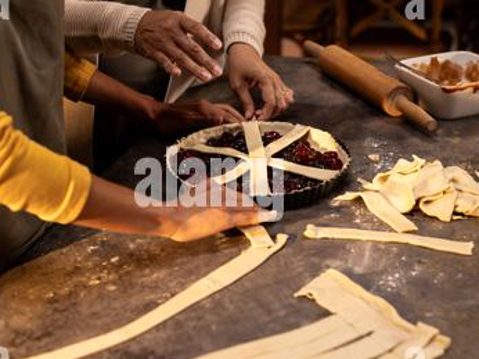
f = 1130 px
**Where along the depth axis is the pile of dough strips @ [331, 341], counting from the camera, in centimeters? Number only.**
130.1

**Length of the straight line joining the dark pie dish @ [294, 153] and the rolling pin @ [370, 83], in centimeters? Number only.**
29.5

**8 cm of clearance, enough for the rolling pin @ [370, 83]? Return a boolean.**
true

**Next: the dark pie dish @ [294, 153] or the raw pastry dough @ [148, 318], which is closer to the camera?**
raw pastry dough

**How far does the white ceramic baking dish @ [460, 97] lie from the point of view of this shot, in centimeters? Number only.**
177.9

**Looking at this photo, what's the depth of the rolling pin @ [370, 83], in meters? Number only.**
1.870

